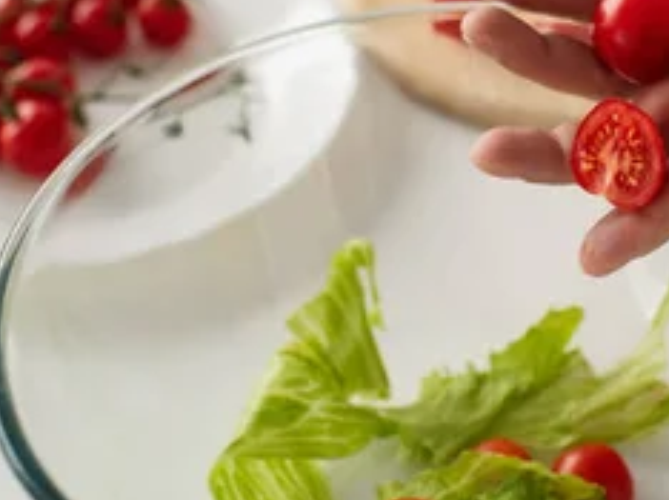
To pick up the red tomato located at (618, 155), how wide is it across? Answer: Just about 2.8cm.
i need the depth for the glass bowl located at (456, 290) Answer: It's roughly 93.5cm from the lens.
